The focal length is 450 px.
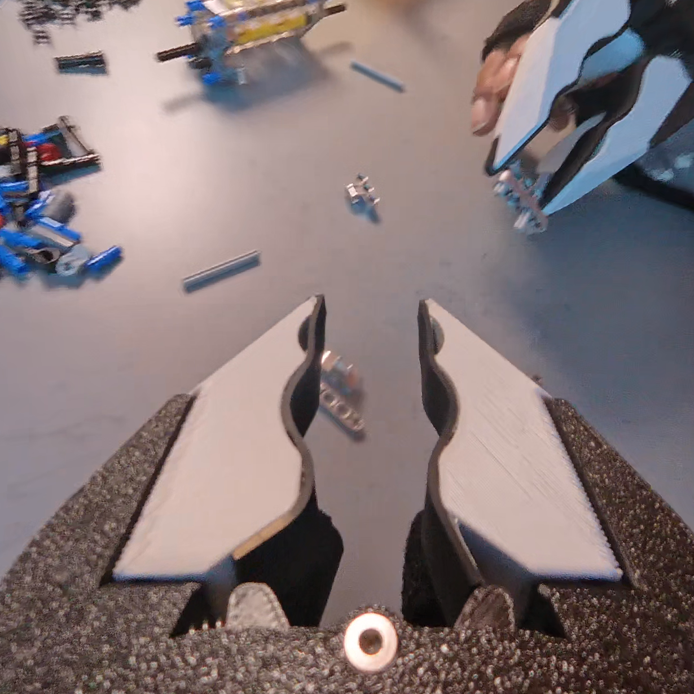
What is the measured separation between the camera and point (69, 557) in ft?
0.221

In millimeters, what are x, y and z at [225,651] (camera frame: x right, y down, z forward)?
(-13, 34, 52)

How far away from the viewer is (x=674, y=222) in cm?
35.6

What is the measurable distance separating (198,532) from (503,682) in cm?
4.5

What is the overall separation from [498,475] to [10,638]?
7.1cm

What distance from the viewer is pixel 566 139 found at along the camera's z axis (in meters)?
0.240

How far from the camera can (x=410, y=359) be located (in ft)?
0.756

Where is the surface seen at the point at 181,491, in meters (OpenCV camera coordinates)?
(-0.026, 0.024, 0.076)

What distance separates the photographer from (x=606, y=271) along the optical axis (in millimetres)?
304

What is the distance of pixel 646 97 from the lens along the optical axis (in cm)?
19.9

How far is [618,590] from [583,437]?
3.0 centimetres

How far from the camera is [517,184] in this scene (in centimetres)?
19.0

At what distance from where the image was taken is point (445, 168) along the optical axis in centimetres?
30.4

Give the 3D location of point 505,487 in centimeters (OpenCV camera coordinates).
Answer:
(2.7, 2.3, 7.3)

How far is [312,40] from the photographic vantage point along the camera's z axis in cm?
32.4
